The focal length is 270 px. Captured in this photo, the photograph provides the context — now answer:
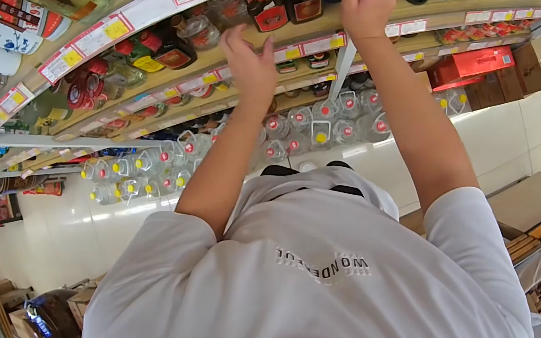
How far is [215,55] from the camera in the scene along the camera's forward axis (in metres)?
0.533

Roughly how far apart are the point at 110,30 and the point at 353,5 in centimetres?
31.9

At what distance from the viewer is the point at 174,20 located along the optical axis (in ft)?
1.321

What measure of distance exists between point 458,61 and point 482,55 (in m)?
0.143

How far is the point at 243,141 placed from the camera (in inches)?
17.10

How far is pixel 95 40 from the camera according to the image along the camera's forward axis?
0.264m

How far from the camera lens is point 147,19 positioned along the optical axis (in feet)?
0.843

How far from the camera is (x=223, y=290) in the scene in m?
0.216

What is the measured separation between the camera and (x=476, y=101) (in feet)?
4.050

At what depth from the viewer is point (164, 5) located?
24.7cm

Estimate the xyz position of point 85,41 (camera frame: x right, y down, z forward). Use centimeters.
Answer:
(-24.2, -15.3, 25.9)

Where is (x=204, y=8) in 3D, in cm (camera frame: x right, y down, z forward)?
(-14.4, -33.3, 48.8)

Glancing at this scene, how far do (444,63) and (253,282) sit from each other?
45.33 inches

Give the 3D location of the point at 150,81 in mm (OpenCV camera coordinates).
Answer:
(-277, -193, 553)

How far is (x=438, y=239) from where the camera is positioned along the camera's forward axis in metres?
0.273
